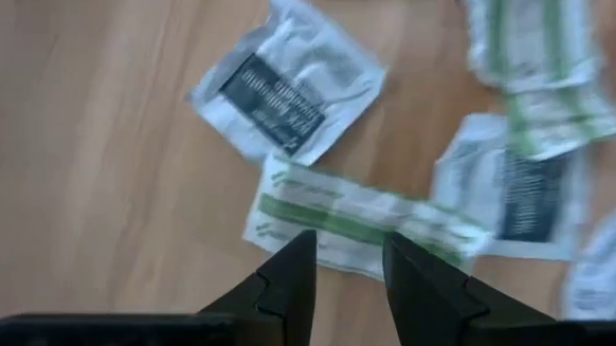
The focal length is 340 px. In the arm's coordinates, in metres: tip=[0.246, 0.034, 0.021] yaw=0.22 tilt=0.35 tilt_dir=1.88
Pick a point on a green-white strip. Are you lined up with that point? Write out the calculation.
Green-white strip: pixel (362, 216)
Where the gripper would land: (349, 244)
Gap right in the image ~ 0.005 m
Gap up in the image ~ 0.011 m
Image right, in the arm's axes = (cos(yaw), sin(yaw)) = (cos(0.22), sin(0.22)) = (0.976, 0.218)
Image up, in the arm's axes = (-sin(yaw), cos(yaw)) = (-0.218, 0.976)
Move = gap right * image right + gap up * image up = 0.005 * (0.976, 0.218) + 0.011 * (-0.218, 0.976) = (0.002, 0.012) m
Target = tip + move = (0.246, 0.034) + (0.002, 0.012) = (0.248, 0.046) m
Distance to move = sqrt(0.002**2 + 0.012**2) = 0.012 m
Lined up (within 0.02 m)? 0.012 < 0.02, so yes
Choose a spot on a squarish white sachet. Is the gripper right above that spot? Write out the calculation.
Squarish white sachet: pixel (287, 80)
Where the gripper would land: (349, 244)
Gap right in the image ~ -0.022 m
Gap up in the image ~ 0.059 m
Image right, in the arm's axes = (cos(yaw), sin(yaw)) = (cos(0.22), sin(0.22)) = (0.976, 0.218)
Image up, in the arm's axes = (-sin(yaw), cos(yaw)) = (-0.218, 0.976)
Move = gap right * image right + gap up * image up = -0.022 * (0.976, 0.218) + 0.059 * (-0.218, 0.976) = (-0.034, 0.053) m
Target = tip + move = (0.246, 0.034) + (-0.034, 0.053) = (0.212, 0.087) m
Distance to move = sqrt((-0.034)**2 + 0.053**2) = 0.063 m
Lined up (within 0.02 m)? 0.063 >= 0.02, so no
